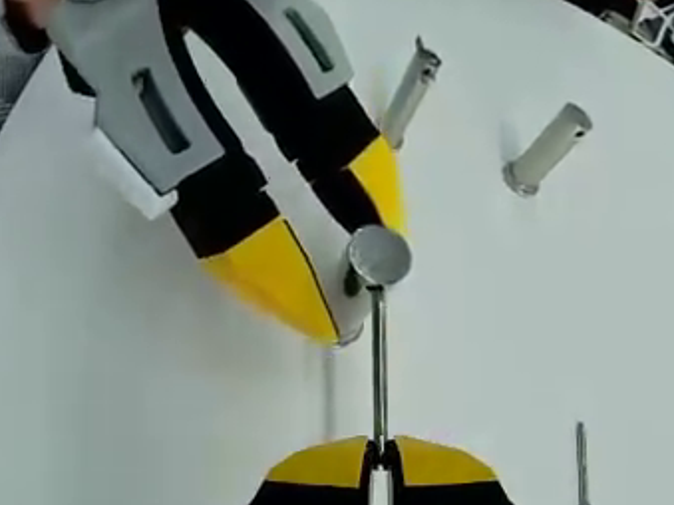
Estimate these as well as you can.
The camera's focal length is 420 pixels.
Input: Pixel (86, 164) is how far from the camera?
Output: Approx. 0.181 m
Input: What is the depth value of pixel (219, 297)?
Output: Approx. 0.170 m
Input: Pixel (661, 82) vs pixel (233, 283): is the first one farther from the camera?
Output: Yep
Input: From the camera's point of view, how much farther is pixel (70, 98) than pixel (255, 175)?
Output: Approx. 0.083 m
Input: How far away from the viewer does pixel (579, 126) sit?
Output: Approx. 0.190 m
